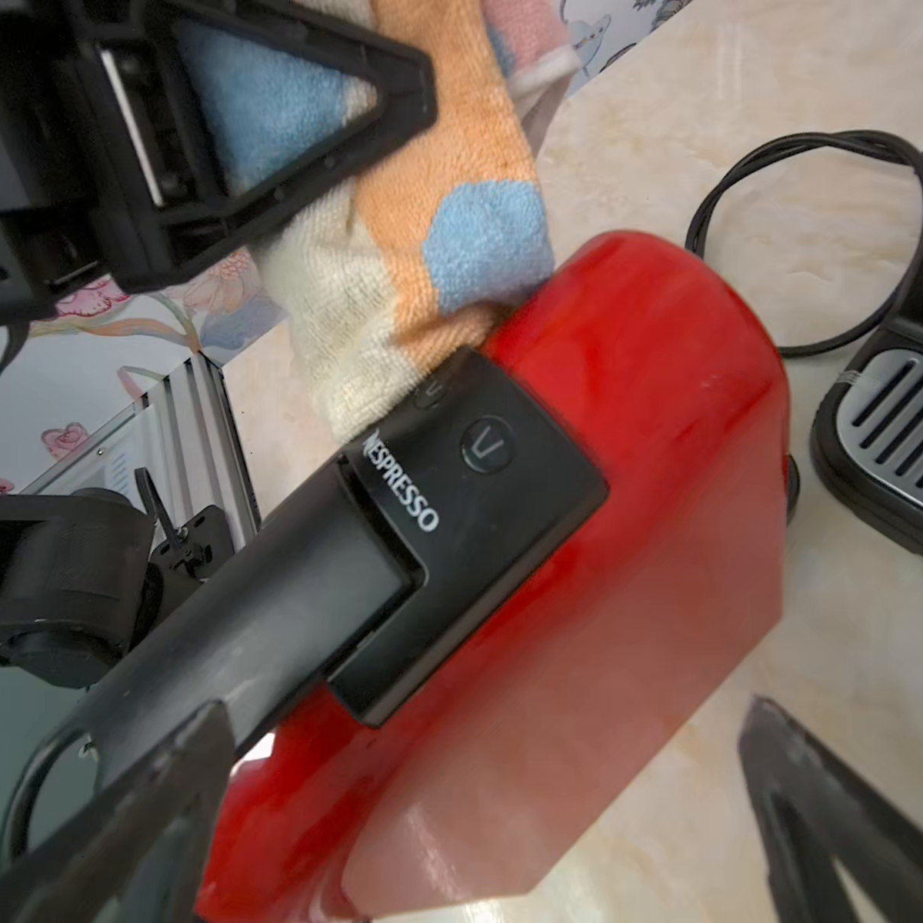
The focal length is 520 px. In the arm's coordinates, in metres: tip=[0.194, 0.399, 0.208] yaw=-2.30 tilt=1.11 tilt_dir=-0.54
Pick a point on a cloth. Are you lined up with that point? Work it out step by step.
Cloth: pixel (442, 239)
Spot straight below the gripper: (634, 796)
Gap right in the picture: about -0.001 m
Gap up in the picture: about 0.098 m
Picture right, in the arm's axes = (cos(yaw), sin(yaw)) = (cos(-2.30), sin(-2.30)) = (-0.666, -0.746)
Picture up, in the arm's axes = (-sin(yaw), cos(yaw)) = (0.746, -0.666)
Move = gap right * picture right + gap up * picture up = -0.001 * (-0.666, -0.746) + 0.098 * (0.746, -0.666) = (0.074, -0.065) m
New position = tip + move = (0.194, 0.399) + (0.074, -0.065) = (0.268, 0.334) m
Distance to move = sqrt(0.074^2 + (-0.065)^2) = 0.098 m
Lined up (within 0.02 m)? 0.098 >= 0.02, so no
